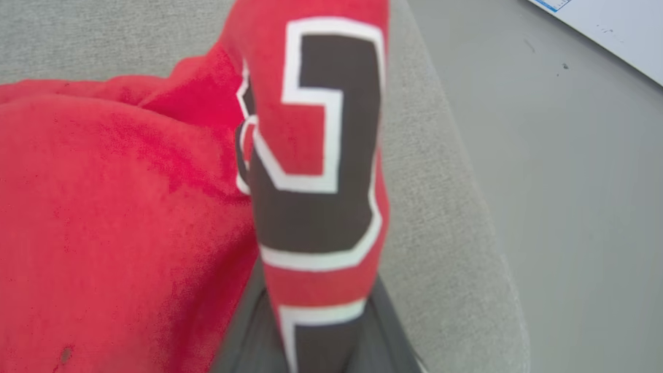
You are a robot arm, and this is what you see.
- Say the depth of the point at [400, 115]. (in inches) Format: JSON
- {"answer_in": 8.8}
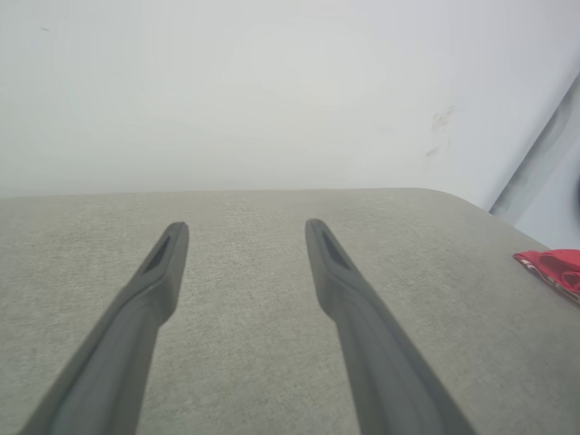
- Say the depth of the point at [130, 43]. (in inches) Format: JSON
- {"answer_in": 15.0}
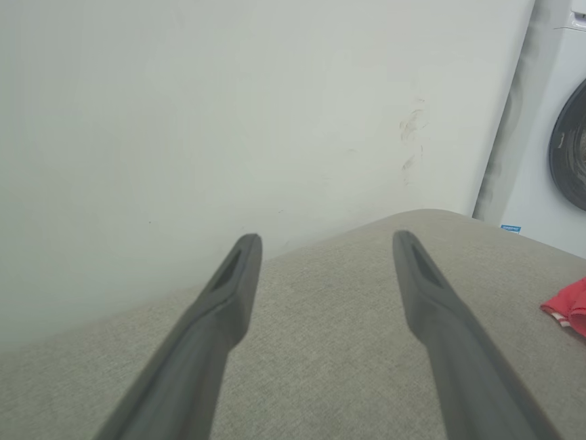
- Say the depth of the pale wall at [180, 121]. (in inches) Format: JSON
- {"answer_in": 16.4}
